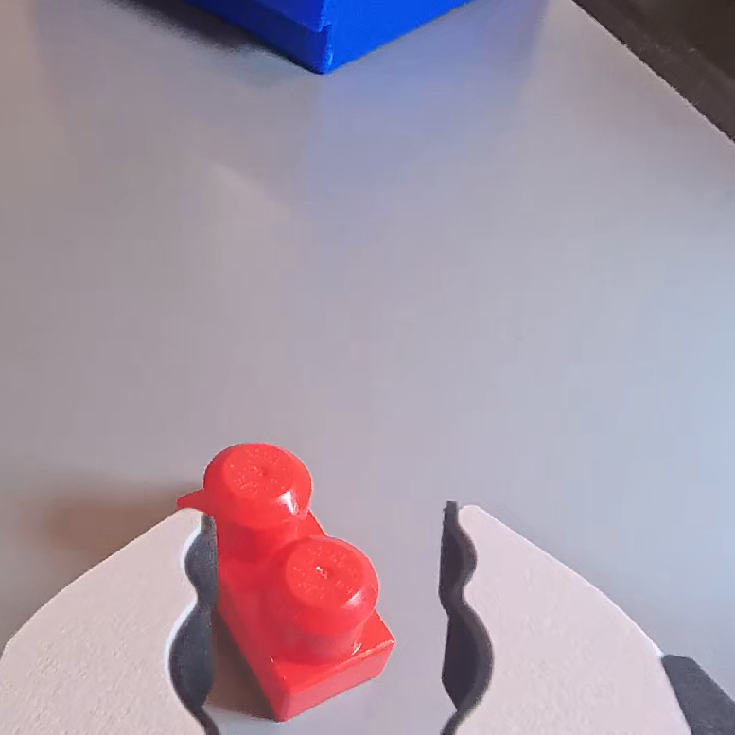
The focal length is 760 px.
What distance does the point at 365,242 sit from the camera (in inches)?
13.04

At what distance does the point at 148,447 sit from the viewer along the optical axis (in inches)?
9.19

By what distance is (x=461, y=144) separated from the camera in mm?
401

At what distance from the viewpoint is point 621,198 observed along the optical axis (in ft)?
1.294

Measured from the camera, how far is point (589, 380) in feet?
0.971

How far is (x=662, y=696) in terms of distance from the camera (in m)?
0.082
